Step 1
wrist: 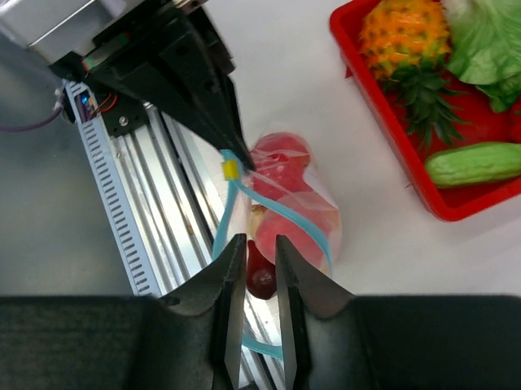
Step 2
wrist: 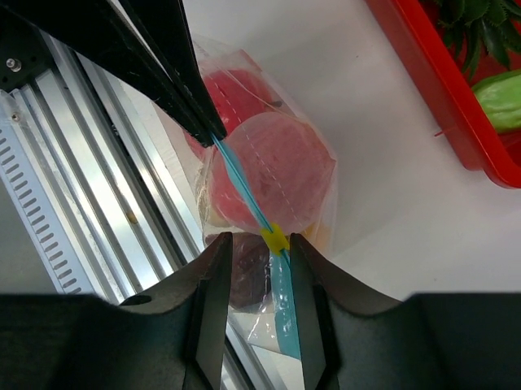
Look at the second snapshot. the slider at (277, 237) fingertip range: 1.1 centimeters
